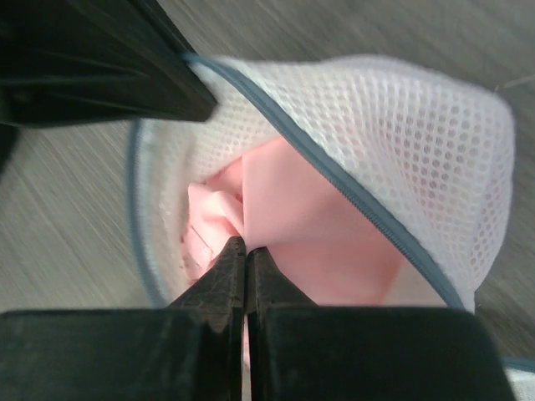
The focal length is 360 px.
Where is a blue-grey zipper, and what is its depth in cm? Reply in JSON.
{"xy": [361, 198], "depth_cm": 11.1}
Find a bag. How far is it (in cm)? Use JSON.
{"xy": [349, 154], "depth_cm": 11.2}
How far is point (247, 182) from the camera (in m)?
0.139
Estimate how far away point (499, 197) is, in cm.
13.6
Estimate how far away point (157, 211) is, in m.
0.172
